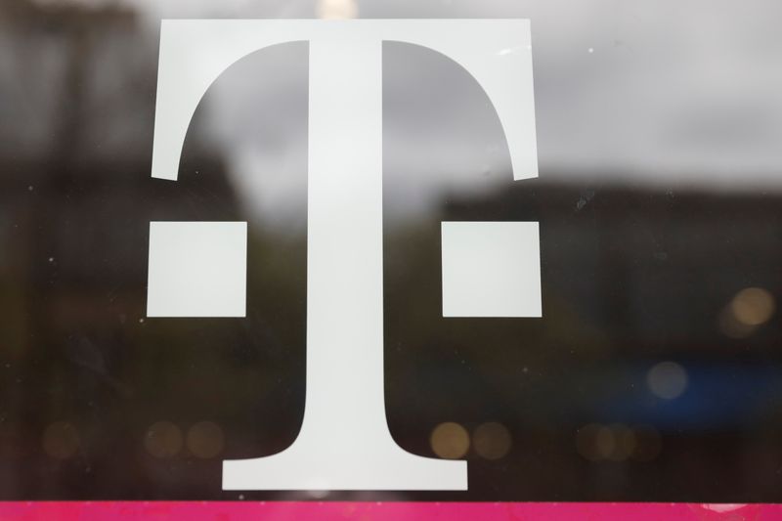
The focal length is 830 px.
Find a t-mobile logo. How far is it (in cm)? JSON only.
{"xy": [343, 235], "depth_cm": 52.0}
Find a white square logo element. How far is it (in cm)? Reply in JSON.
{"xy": [197, 269], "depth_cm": 51.8}
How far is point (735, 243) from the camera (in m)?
0.519
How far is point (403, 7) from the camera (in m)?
0.535
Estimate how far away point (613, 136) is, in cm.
52.5
